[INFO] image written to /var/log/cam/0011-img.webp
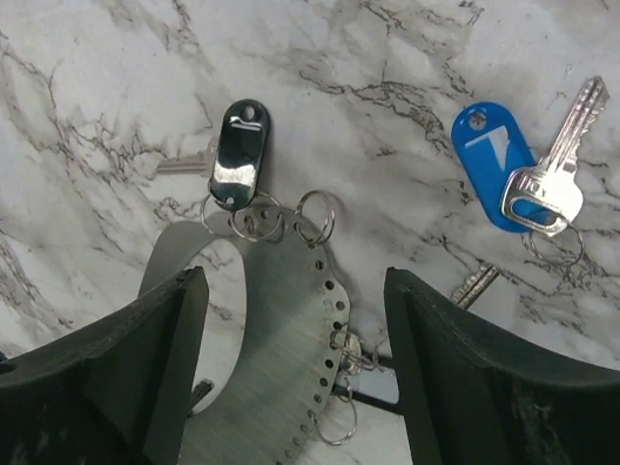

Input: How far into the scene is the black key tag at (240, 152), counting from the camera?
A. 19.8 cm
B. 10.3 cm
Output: A
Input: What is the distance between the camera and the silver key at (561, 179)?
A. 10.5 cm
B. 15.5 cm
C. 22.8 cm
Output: B
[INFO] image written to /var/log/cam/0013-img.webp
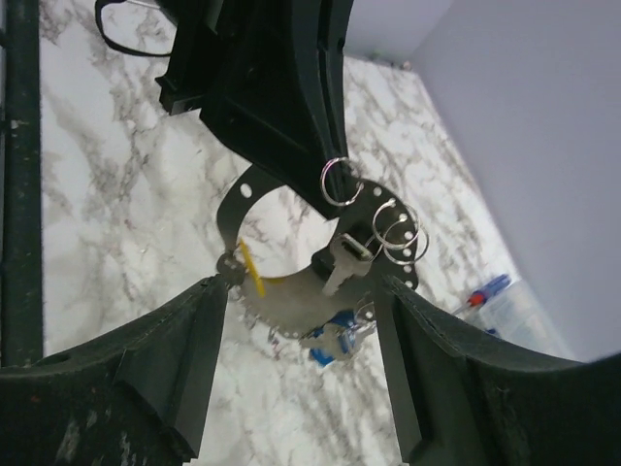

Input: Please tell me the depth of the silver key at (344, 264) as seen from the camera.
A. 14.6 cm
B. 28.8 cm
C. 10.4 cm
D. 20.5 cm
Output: D
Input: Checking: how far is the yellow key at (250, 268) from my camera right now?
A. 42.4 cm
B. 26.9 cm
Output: B
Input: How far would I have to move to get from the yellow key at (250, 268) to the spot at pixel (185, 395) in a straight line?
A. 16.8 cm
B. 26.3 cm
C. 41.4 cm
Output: A
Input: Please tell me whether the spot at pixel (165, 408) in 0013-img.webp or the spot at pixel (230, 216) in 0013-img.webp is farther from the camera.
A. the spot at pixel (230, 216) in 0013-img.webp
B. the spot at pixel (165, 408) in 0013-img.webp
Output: A
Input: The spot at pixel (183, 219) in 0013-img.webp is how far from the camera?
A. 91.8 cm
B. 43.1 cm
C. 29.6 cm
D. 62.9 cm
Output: B
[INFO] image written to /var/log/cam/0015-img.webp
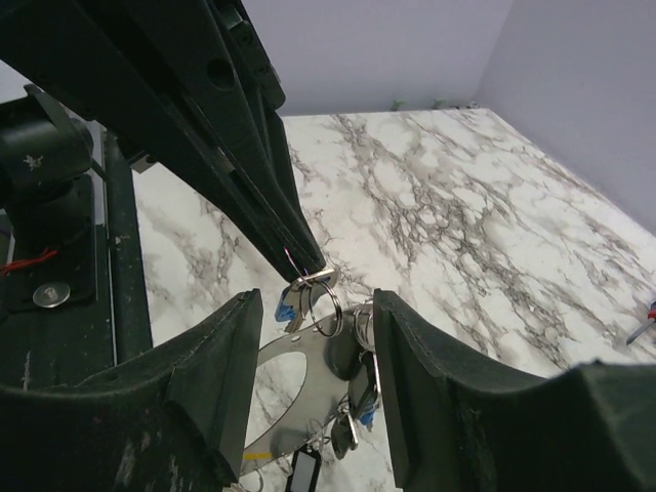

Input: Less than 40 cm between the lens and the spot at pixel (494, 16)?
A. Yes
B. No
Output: B
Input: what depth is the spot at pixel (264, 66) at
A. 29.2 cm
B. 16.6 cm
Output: B
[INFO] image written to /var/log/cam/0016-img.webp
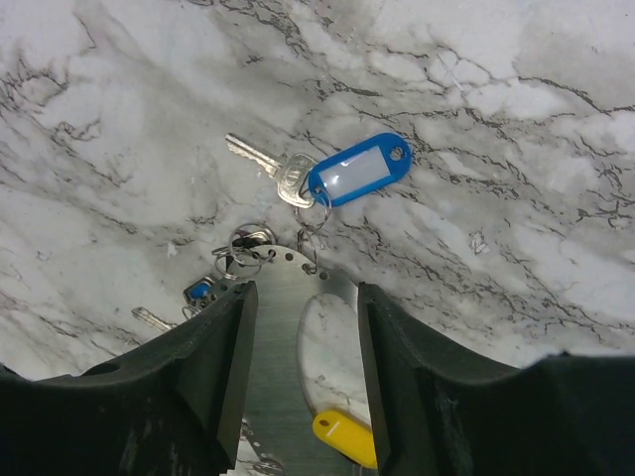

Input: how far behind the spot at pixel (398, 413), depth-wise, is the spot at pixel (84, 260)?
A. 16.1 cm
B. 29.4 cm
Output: A
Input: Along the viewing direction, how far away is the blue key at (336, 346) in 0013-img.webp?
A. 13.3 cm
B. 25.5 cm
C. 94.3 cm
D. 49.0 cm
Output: B
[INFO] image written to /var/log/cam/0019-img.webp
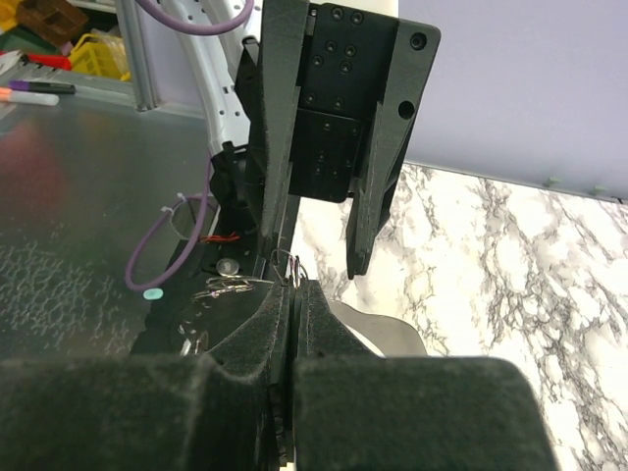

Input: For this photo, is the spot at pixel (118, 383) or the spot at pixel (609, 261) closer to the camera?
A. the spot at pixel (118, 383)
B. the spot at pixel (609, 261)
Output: A
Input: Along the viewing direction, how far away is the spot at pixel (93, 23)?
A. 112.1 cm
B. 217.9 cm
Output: B
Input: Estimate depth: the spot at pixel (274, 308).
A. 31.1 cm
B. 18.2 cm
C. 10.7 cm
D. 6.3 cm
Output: C
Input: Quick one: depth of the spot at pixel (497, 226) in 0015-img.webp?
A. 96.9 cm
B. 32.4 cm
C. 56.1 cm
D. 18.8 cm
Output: C
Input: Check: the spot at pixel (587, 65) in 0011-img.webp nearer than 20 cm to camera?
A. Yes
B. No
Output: A
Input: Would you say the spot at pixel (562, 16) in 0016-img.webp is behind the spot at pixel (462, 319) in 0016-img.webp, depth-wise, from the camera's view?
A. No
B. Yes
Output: A
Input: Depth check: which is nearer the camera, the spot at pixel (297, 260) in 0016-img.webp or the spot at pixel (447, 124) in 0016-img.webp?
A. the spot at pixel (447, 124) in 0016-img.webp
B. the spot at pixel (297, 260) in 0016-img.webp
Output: A
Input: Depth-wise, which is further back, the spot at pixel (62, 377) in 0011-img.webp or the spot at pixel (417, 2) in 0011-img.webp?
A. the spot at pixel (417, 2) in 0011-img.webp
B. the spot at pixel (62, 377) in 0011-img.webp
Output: A
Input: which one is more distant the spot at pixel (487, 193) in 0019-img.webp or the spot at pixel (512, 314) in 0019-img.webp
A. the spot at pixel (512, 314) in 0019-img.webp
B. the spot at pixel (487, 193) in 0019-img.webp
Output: B
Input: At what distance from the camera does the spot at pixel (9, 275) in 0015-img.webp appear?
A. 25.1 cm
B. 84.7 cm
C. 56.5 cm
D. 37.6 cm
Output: D
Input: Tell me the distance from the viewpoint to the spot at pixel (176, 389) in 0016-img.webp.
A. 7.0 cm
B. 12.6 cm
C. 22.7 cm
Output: A
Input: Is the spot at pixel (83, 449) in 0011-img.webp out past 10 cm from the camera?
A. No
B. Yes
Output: A
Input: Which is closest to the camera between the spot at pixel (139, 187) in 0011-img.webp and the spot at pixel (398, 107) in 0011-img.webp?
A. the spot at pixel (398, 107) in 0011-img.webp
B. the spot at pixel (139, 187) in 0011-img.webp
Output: A
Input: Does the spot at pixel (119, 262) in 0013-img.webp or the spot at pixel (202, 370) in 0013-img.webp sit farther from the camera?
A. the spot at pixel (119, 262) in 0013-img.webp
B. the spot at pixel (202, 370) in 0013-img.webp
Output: A
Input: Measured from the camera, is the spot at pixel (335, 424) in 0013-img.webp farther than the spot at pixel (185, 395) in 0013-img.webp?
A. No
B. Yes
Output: B
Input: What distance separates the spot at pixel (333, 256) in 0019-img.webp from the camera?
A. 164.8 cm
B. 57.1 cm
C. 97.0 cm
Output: B
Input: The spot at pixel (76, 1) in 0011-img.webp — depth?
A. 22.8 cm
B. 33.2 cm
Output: A
